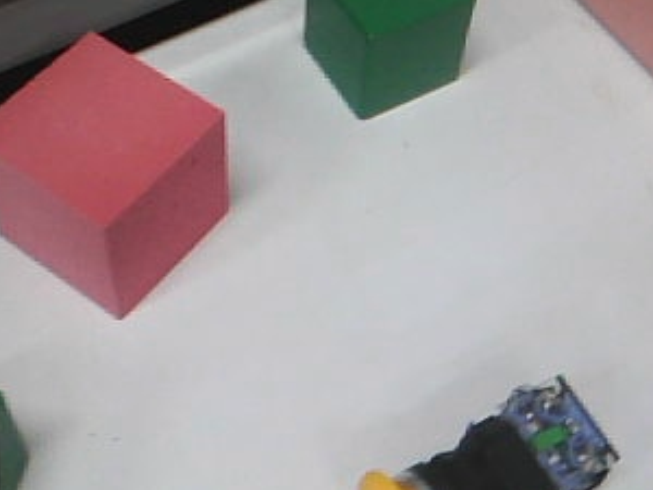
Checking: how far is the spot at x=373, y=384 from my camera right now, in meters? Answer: approximately 0.372 m
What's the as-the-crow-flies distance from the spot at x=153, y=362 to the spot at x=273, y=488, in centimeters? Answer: approximately 6.1 cm
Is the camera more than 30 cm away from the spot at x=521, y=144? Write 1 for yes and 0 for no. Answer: 1
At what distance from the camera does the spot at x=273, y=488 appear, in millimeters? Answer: approximately 350 mm
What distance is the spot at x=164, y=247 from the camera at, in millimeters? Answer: approximately 373 mm
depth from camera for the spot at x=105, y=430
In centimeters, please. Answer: approximately 35.7 cm
